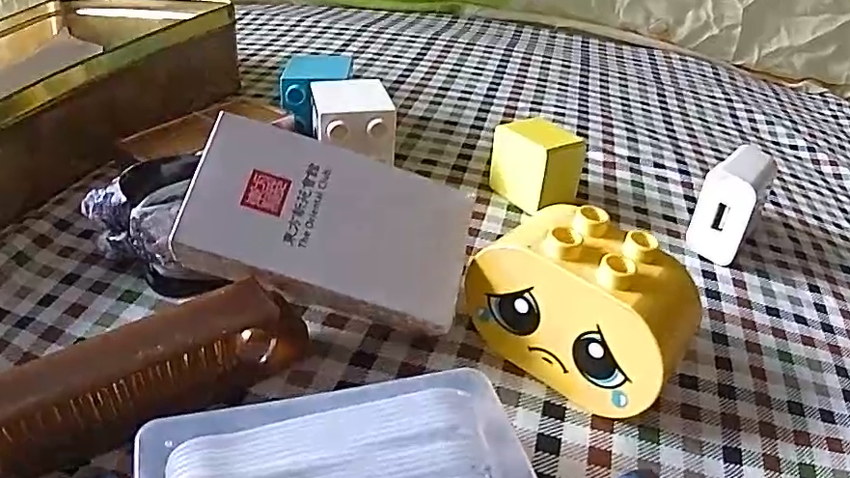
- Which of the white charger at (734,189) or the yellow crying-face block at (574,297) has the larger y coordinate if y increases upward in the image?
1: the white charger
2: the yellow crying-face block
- 1
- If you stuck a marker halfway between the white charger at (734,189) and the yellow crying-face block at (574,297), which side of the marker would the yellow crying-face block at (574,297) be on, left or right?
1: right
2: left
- 2
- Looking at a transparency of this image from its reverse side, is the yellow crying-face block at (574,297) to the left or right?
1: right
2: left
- 2
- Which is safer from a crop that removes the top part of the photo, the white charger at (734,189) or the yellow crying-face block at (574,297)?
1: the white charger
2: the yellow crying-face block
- 2
